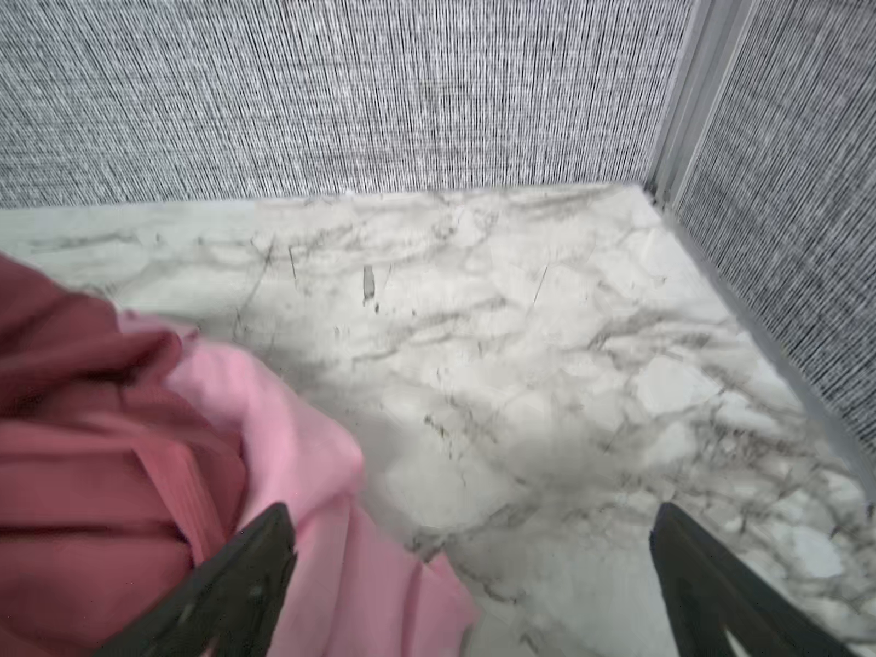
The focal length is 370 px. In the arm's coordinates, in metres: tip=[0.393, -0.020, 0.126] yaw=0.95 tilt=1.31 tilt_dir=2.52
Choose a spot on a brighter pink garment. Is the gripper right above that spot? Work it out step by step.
Brighter pink garment: pixel (372, 603)
Spot straight below the gripper: (474, 622)
Gap right in the image ≈ -0.041 m
Gap up in the image ≈ 0.001 m
Image right, in the arm's axes = (cos(yaw), sin(yaw)) = (cos(0.95), sin(0.95)) = (0.582, 0.813)
Image up, in the arm's axes = (-sin(yaw), cos(yaw)) = (-0.813, 0.582)
Move = gap right × image right + gap up × image up = -0.041 × (0.582, 0.813) + 0.001 × (-0.813, 0.582) = (-0.025, -0.033) m
Target = tip + move = (0.393, -0.020) + (-0.025, -0.033) = (0.368, -0.053) m
Distance to move = √((-0.025)² + (-0.033)²) = 0.041 m
Lined up (within 0.02 m)? 0.041 ≥ 0.02, so no
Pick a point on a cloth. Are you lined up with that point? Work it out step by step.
Cloth: pixel (105, 480)
Spot straight below the gripper: (474, 622)
Gap right in the image ≈ -0.109 m
Gap up in the image ≈ 0.014 m
Image right, in the arm's axes = (cos(yaw), sin(yaw)) = (cos(0.95), sin(0.95)) = (0.582, 0.813)
Image up, in the arm's axes = (-sin(yaw), cos(yaw)) = (-0.813, 0.582)
Move = gap right × image right + gap up × image up = -0.109 × (0.582, 0.813) + 0.014 × (-0.813, 0.582) = (-0.075, -0.080) m
Target = tip + move = (0.393, -0.020) + (-0.075, -0.080) = (0.318, -0.100) m
Distance to move = √((-0.075)² + (-0.080)²) = 0.110 m
Lined up (within 0.02 m)? 0.110 ≥ 0.02, so no
